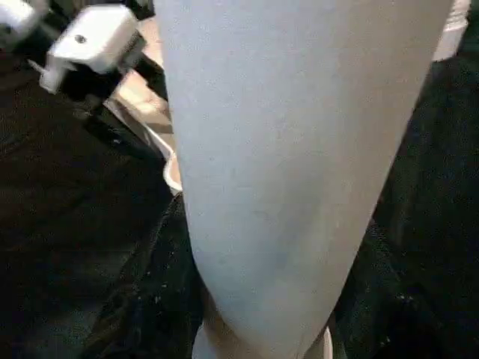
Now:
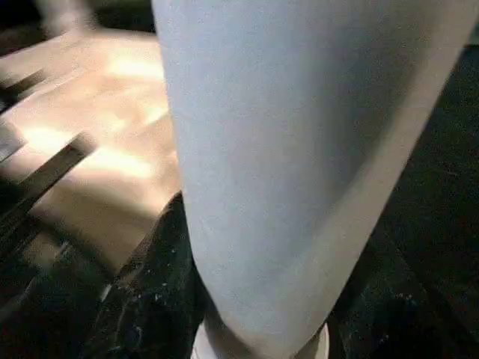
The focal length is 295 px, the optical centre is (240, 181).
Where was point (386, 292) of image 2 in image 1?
on the gripper
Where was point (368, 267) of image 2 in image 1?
on the gripper
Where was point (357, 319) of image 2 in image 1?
on the gripper
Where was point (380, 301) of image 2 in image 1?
on the gripper
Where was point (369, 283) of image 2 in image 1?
on the gripper
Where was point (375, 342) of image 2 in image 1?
on the gripper
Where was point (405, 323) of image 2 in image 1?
on the gripper
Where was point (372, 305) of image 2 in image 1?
on the gripper
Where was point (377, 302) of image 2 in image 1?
on the gripper
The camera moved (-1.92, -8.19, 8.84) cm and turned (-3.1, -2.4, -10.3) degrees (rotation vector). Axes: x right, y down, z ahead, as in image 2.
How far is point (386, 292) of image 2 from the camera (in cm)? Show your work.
Same point in image 1: it moves with the camera, so can't triangulate
Estimated depth ≈ 6.4 cm
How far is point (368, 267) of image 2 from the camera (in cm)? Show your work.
Same point in image 1: it moves with the camera, so can't triangulate
Estimated depth ≈ 7.0 cm
